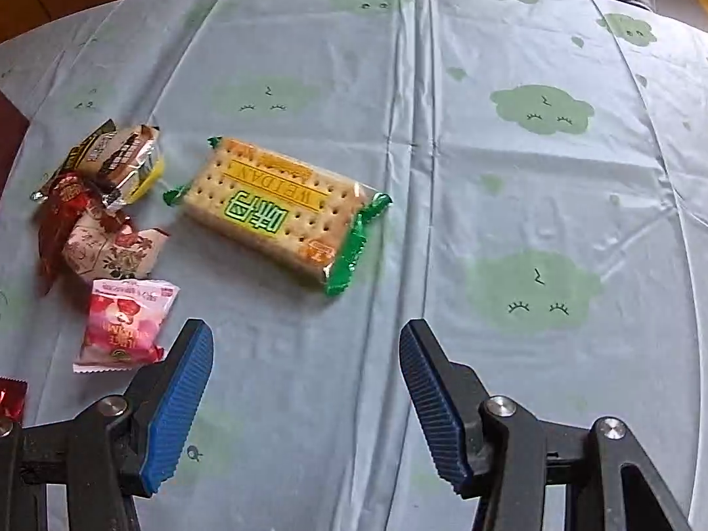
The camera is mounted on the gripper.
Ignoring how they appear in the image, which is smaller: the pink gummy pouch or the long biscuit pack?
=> pink gummy pouch
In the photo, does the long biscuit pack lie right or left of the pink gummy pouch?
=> right
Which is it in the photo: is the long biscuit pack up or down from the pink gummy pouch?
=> up
